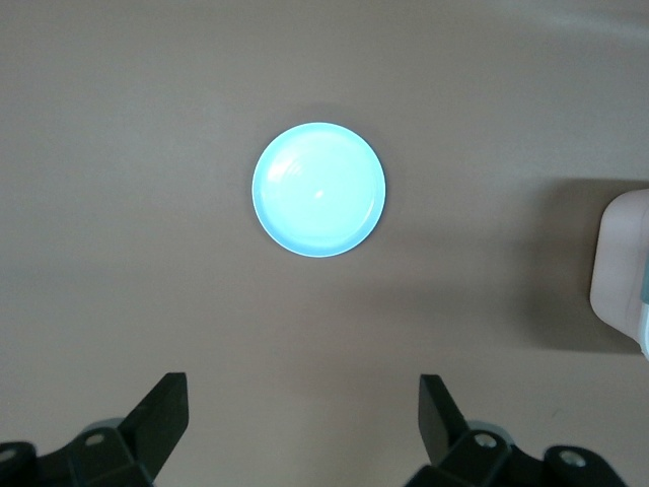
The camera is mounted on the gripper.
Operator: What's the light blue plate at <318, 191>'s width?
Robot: ~18.7 centimetres.
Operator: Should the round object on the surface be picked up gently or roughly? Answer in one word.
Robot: Gently
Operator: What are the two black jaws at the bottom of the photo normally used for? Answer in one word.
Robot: Gripping
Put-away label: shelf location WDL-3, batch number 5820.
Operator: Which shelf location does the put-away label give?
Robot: The label gives shelf location WDL-3.
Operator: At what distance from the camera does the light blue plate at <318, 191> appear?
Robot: ~55.8 centimetres.
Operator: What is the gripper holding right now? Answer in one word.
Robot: Nothing
